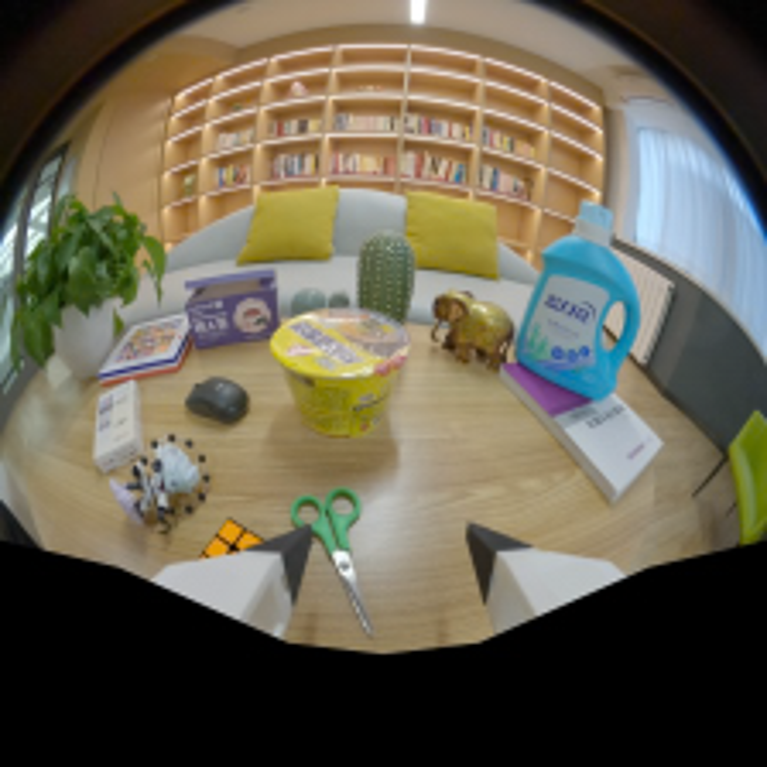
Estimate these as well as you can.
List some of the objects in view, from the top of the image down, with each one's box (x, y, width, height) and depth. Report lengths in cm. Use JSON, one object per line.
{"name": "yellow pillow", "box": [236, 185, 103, 79], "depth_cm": 105.0}
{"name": "yellow pillow", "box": [407, 192, 93, 85], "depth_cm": 101.0}
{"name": "blue detergent bottle", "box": [517, 202, 123, 199], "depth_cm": 30.6}
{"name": "green cactus", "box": [356, 229, 58, 93], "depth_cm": 38.9}
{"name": "purple box", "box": [185, 271, 92, 78], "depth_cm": 43.7}
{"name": "green cactus", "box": [291, 288, 38, 27], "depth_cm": 45.0}
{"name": "golden elephant figurine", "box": [431, 291, 83, 79], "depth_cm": 40.9}
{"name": "yellow instant noodle bowl", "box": [271, 308, 136, 130], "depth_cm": 26.2}
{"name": "book", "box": [99, 315, 89, 69], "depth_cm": 41.8}
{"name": "book", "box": [500, 363, 164, 140], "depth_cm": 31.3}
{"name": "black computer mouse", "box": [185, 377, 65, 48], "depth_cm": 31.4}
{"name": "green scissors", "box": [291, 486, 82, 151], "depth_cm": 23.4}

